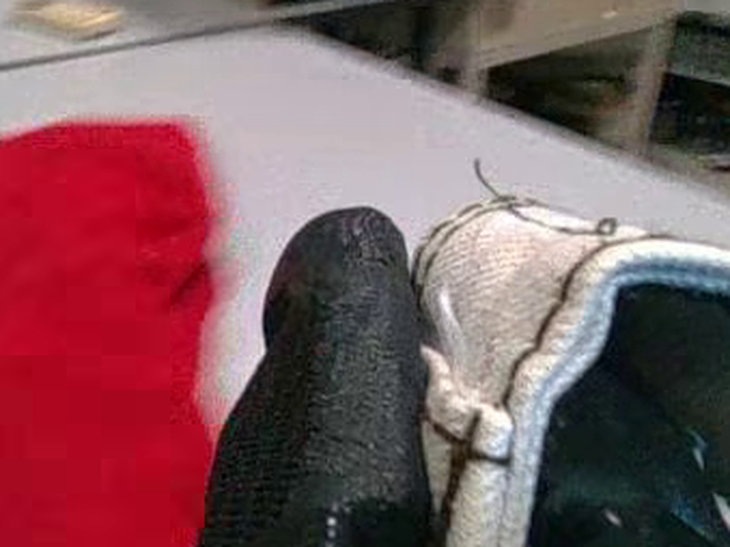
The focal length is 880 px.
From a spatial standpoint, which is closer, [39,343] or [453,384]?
[453,384]

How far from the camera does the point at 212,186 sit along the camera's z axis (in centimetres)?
56.1

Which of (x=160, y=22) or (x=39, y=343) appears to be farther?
(x=160, y=22)

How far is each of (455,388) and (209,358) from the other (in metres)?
0.356

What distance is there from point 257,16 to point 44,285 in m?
0.583

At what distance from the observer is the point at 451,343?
0.232 feet

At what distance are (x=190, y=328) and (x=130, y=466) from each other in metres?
0.106

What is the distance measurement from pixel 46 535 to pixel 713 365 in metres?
0.261

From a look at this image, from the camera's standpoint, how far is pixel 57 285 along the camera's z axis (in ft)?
1.346

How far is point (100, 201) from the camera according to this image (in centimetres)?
48.9

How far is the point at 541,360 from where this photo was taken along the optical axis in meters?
0.062

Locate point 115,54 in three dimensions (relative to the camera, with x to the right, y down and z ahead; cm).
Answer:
(-23.7, -20.7, 81.0)

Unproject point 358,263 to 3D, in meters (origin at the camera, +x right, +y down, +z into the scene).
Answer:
(-0.001, -0.001, 0.079)

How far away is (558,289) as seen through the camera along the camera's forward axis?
0.066 m

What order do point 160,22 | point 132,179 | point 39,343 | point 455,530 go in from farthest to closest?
1. point 160,22
2. point 132,179
3. point 39,343
4. point 455,530

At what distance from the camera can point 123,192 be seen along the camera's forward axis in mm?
502

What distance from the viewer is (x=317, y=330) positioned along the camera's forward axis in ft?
0.227

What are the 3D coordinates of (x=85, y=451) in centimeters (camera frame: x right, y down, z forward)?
(-10.0, 6.3, 31.9)

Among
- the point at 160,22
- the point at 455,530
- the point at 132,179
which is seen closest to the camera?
the point at 455,530

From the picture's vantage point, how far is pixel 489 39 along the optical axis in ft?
3.947

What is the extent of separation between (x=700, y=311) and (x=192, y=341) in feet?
1.162

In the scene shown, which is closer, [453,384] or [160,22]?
[453,384]
